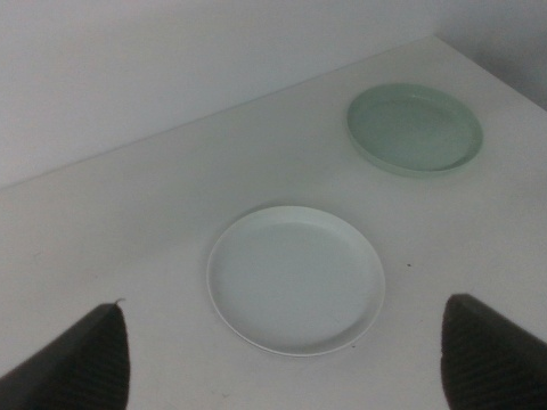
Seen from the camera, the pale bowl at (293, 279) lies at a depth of 56.0 cm.
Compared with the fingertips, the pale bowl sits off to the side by 2.4 cm right.
